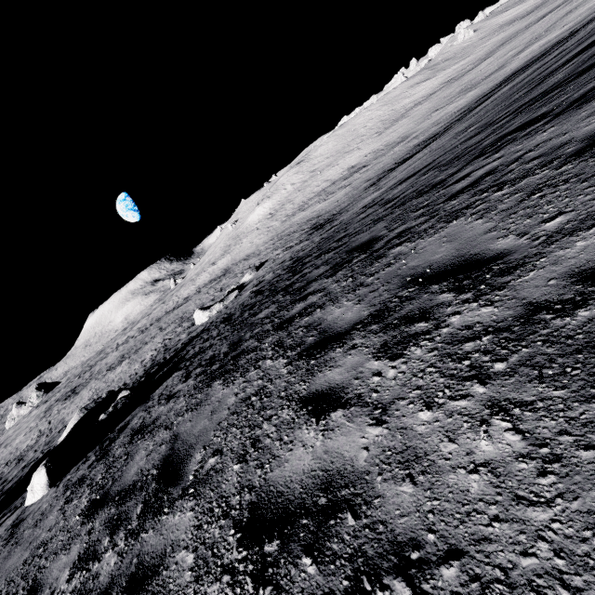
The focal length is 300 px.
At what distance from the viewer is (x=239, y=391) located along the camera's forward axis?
4.44m

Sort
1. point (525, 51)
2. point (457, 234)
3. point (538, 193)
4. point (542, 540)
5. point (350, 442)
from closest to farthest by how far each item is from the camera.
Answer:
point (542, 540), point (350, 442), point (538, 193), point (457, 234), point (525, 51)

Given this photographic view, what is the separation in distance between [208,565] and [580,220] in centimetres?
387

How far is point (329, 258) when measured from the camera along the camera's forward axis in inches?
350

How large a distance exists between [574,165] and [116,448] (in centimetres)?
927

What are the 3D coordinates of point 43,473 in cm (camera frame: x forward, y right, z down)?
(793, -678, 470)

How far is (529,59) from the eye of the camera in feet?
90.7

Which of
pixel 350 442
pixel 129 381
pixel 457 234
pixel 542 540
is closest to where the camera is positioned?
pixel 542 540

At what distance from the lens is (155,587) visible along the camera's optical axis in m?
2.21

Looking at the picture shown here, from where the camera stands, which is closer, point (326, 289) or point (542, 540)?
point (542, 540)

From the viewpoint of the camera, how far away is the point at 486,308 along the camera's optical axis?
2.34 m

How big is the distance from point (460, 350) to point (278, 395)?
6.85 ft

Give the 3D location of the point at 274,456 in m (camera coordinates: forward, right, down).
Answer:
(2.58, -0.20, 1.38)

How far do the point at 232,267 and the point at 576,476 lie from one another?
50762 millimetres

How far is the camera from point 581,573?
3.19ft

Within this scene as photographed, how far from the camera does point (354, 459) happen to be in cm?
198

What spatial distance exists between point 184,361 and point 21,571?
300 inches

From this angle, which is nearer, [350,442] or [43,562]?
[350,442]

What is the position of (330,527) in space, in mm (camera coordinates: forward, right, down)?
(1691, 188, 1308)

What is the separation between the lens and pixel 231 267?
5194cm

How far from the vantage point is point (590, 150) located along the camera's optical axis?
3365mm

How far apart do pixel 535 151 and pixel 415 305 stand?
12.0 ft

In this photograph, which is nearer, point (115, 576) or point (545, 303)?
point (545, 303)
